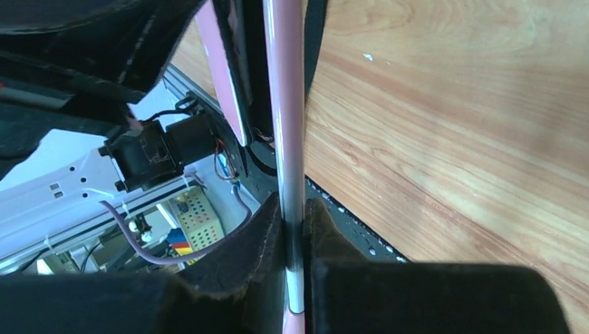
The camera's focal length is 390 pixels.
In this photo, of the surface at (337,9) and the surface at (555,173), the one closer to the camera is the surface at (555,173).
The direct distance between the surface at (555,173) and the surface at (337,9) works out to 13.9 centimeters.
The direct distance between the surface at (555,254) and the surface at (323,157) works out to 18.2 centimeters.
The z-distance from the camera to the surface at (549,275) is 16.6 centimeters.
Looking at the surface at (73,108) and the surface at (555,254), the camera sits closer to the surface at (555,254).
